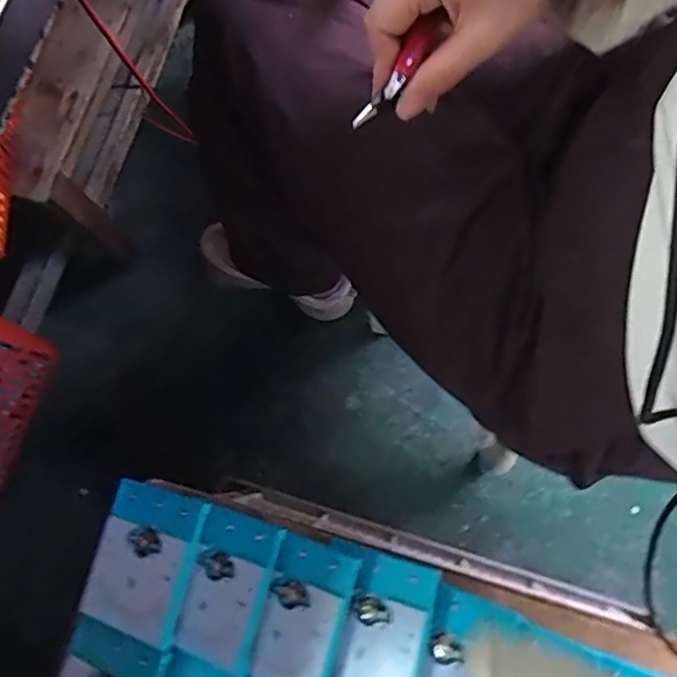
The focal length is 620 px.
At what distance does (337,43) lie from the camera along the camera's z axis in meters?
0.438

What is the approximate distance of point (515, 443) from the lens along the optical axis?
45.1 centimetres

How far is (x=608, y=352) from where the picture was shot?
0.364 metres

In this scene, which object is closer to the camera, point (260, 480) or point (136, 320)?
point (260, 480)

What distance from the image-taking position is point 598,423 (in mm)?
370

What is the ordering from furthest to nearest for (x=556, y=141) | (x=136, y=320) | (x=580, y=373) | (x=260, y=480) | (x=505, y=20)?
1. (x=136, y=320)
2. (x=260, y=480)
3. (x=556, y=141)
4. (x=580, y=373)
5. (x=505, y=20)

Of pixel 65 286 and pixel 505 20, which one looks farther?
pixel 65 286

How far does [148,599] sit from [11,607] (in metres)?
0.553

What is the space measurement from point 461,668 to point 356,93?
448mm

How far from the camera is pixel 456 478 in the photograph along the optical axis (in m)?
0.947

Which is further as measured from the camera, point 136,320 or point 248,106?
point 136,320

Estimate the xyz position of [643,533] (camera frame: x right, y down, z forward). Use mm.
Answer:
(451, 286, 914)

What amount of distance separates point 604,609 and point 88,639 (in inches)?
24.57

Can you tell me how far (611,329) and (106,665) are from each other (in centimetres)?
46.6

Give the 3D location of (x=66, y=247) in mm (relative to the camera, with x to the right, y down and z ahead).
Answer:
(-419, -142, 970)

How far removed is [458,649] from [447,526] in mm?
452

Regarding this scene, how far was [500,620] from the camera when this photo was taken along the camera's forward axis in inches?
19.65

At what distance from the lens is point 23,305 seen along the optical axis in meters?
0.931

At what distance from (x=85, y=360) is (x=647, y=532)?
0.900 metres

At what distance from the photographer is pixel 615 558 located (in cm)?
91.4

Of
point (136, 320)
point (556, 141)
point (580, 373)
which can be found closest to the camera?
point (580, 373)

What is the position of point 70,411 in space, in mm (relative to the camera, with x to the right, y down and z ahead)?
(-421, 114, 1007)

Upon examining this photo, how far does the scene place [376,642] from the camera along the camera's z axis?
1.648ft
